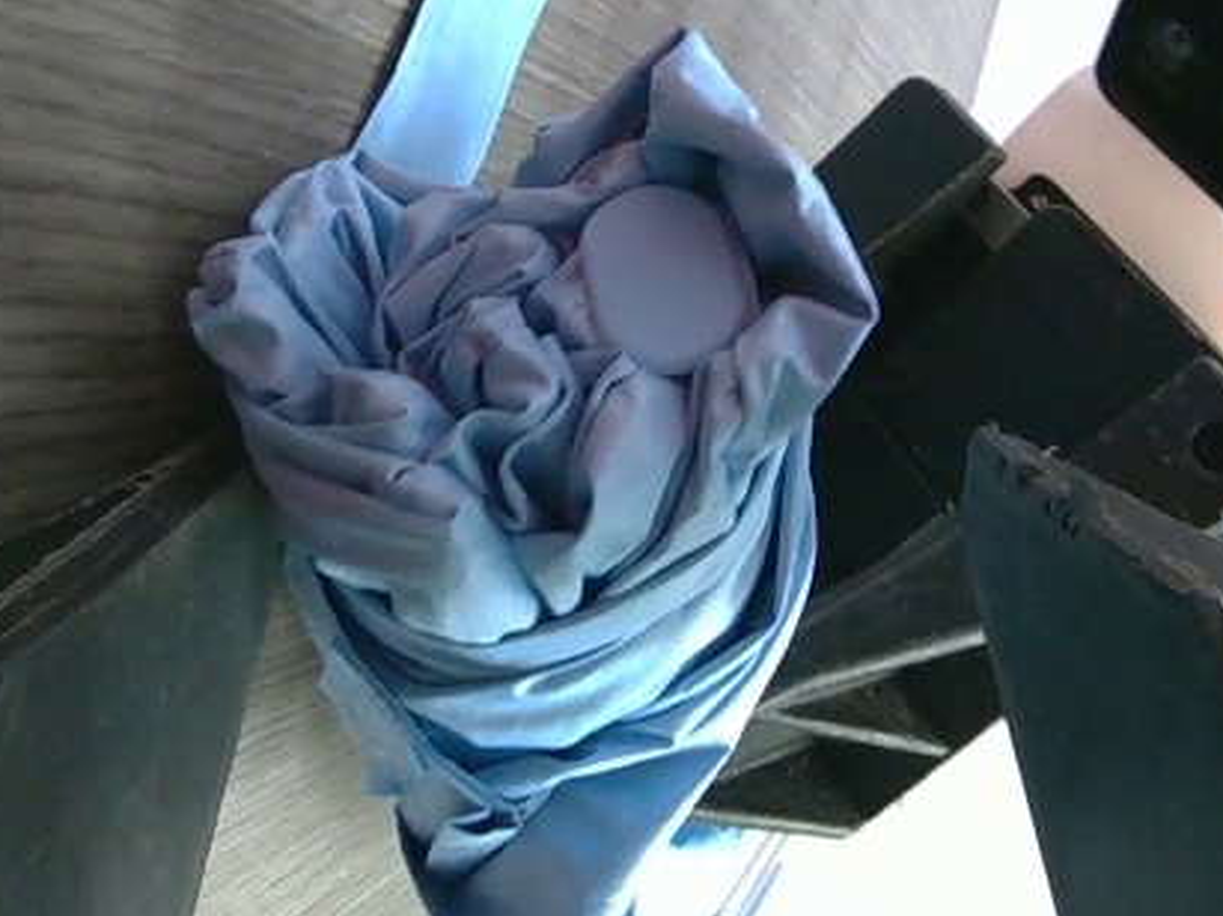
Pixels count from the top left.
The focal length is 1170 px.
(1) Which is safer from a crop that removes the top part of the photo, the canopy located at (557, 480) or the round cap located at (671, 275)?
Solution: the canopy
(2) Discarding the one that sits lower in the picture, which of the round cap located at (671, 275) or the canopy located at (557, 480) is kept?
Solution: the round cap
